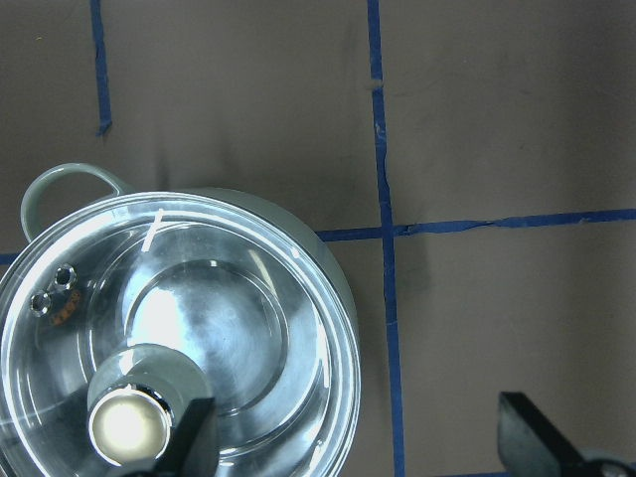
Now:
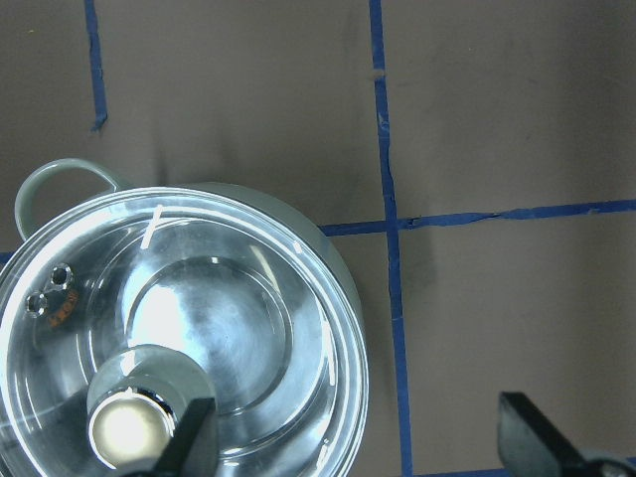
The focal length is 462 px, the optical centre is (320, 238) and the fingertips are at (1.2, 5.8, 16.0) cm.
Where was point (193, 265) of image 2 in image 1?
[192, 268]
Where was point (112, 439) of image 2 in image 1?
[111, 434]
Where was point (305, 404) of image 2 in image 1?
[300, 406]
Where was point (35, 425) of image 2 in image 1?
[35, 422]
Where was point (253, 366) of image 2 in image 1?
[250, 367]
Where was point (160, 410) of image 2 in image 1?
[158, 407]
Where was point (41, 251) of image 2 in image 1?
[45, 253]
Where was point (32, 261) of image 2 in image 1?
[36, 262]
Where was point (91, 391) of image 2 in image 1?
[92, 388]
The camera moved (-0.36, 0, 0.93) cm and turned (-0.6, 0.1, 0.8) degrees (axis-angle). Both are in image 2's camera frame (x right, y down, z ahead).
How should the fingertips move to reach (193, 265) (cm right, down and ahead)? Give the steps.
Match in image 1: (192, 268)
Lens distortion: small
Without the rotation = (192, 268) rotated by (0.6, -0.1, -0.8) degrees = (192, 265)
Parallax in x = 192 - 193 = -1 px, too small to triangulate
Depth by eye ~ 36.6 cm
Right of the camera = (x - centre x) * depth / focal length = (193 - 320) * 36.6 / 462 = -10.1 cm
Down from the camera = (y - centre y) * depth / focal length = (265 - 238) * 36.6 / 462 = 2.1 cm
Offset = (right, down, depth) - fingertips = (-10.1, 2.1, 36.6) - (1.2, 5.8, 16.0) = (-11.3, -3.7, 20.6) cm
If I closed now, would that point be between the fingertips? no
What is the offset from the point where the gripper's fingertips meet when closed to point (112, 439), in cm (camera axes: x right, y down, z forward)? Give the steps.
Match in image 1: (111, 434)
Lens distortion: small
Without the rotation = (111, 434) rotated by (0.6, -0.1, -0.8) degrees = (114, 431)
Parallax in y = 431 - 439 = -8 px, too small to triangulate
Depth by eye ~ 22.2 cm
Right of the camera = (x - centre x) * depth / focal length = (112 - 320) * 22.2 / 462 = -10.0 cm
Down from the camera = (y - centre y) * depth / focal length = (439 - 238) * 22.2 / 462 = 9.7 cm
Offset = (right, down, depth) - fingertips = (-10.0, 9.7, 22.2) - (1.2, 5.8, 16.0) = (-11.2, 3.9, 6.2) cm
If I closed now, would that point be between the fingertips? no
